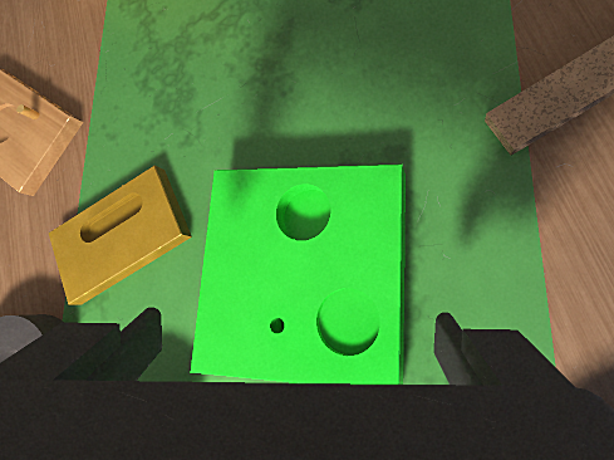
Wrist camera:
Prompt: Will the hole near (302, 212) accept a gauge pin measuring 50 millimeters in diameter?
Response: no

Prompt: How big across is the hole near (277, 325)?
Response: 7 millimeters

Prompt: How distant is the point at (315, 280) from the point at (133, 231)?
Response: 113 millimeters

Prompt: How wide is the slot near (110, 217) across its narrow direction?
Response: 14 millimeters

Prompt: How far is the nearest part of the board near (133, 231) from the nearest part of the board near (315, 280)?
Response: 20 millimeters

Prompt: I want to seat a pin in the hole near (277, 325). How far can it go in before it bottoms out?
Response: 14 millimeters

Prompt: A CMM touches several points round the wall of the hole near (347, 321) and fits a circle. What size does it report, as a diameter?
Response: 29 millimeters

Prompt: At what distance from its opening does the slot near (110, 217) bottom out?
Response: 6 millimeters

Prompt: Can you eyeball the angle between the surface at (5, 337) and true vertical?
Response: 90°

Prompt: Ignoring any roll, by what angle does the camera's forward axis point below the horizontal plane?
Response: 69°

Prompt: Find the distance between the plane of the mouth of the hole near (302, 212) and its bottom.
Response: 11 millimeters

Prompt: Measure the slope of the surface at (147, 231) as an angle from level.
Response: 0°

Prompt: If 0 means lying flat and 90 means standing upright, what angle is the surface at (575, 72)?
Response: 0°

